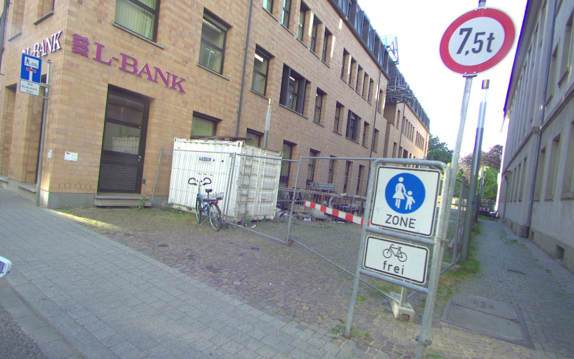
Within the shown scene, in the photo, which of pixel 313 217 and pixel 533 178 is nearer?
pixel 313 217

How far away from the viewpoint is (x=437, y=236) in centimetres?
260

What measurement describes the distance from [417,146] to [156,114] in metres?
44.2

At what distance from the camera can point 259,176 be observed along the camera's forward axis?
373 inches

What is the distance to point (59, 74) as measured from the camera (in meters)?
7.81

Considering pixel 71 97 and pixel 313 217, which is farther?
pixel 313 217

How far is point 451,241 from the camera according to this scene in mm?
2558

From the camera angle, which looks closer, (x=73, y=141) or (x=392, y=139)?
(x=73, y=141)

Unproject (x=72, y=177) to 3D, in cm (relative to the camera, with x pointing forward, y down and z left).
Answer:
(814, -27, 596)

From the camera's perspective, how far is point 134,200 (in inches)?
378

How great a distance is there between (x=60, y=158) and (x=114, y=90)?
2.58 metres

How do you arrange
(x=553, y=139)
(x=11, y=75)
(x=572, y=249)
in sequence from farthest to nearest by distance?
(x=553, y=139), (x=11, y=75), (x=572, y=249)

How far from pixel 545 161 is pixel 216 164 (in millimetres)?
14510

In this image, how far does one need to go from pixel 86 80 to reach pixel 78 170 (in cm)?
241

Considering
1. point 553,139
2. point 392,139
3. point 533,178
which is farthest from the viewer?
point 392,139

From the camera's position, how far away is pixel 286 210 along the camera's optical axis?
14208 millimetres

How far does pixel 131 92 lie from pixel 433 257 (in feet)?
32.7

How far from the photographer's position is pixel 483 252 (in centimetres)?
972

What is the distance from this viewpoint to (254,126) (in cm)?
1399

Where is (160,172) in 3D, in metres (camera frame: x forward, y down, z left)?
(10.26, -0.50, 4.44)

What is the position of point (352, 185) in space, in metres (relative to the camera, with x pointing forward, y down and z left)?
(25.07, -0.13, -5.43)

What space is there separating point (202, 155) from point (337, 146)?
14200 mm

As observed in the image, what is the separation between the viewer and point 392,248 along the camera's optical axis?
802 centimetres
